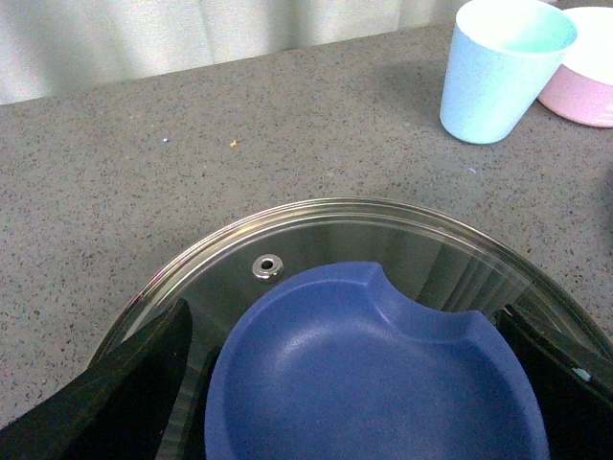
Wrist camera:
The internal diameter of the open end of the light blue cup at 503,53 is 7.1 centimetres.
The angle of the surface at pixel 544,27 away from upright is 15°.
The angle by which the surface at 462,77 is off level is 83°.
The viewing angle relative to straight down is 37°.
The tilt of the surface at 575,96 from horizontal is 77°.
